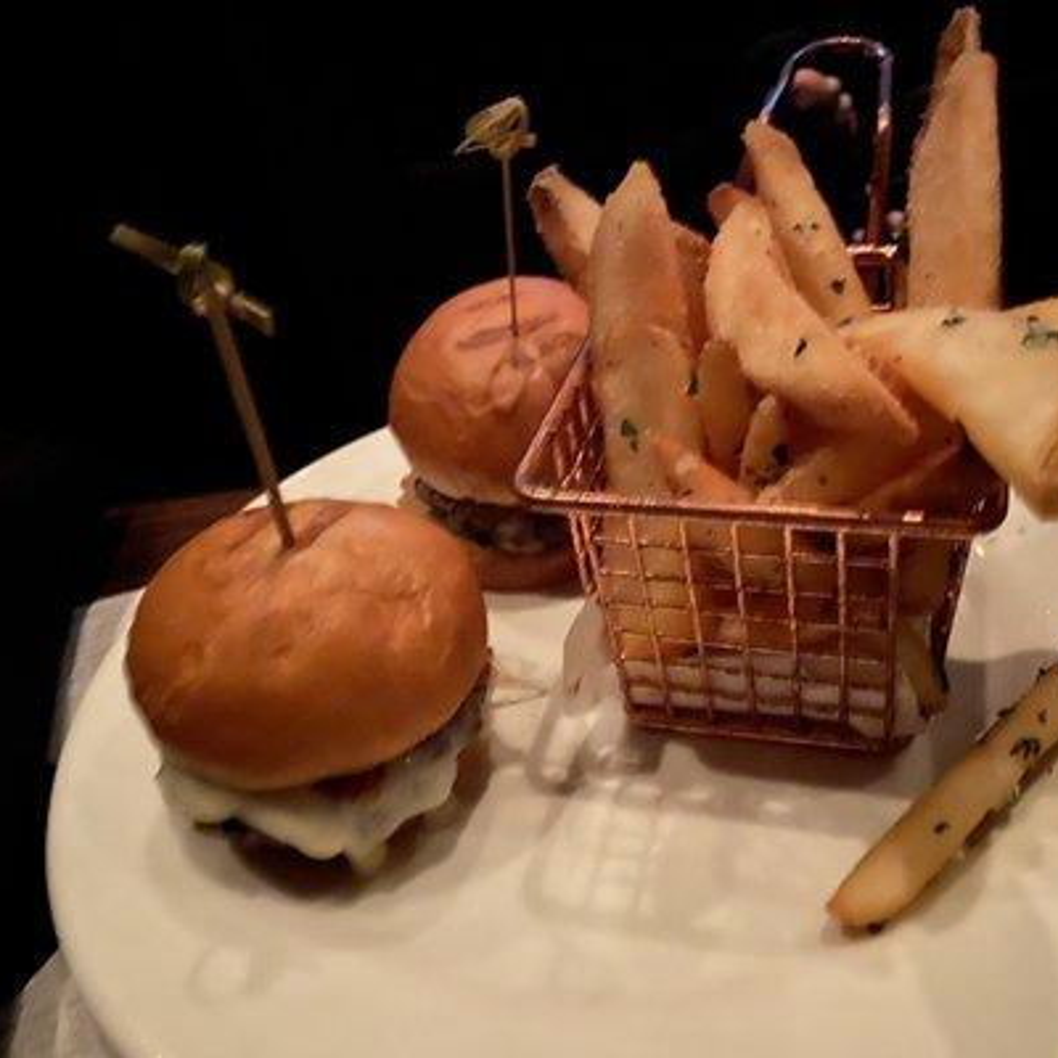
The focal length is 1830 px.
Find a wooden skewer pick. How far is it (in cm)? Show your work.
Position in the image: (218, 313)
Edges: (136, 228), (292, 546)
Size in pixels = sqrt((292 - 136)**2 + (546 - 228)**2) = 354 px
Real size ~ 6.8 cm
Depth = focal length * real size / size in pixels = 1830 * 6.8 / 354 = 35.2 cm
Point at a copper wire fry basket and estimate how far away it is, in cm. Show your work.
Position in the image: (760, 567)
Edges: (755, 736), (802, 48)
Size in pixels = sqrt((802 - 755)**2 + (736 - 48)**2) = 690 px
Real size ~ 15.1 cm
Depth = focal length * real size / size in pixels = 1830 * 15.1 / 690 = 40.0 cm
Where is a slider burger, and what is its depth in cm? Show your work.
Position in the image: (313, 675)
Edges: (160, 773), (474, 572)
Size in pixels = sqrt((474 - 160)**2 + (773 - 572)**2) = 373 px
Real size ~ 7.9 cm
Depth = focal length * real size / size in pixels = 1830 * 7.9 / 373 = 38.8 cm
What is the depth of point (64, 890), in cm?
39.1
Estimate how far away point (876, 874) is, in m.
0.364
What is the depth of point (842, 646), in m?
0.395
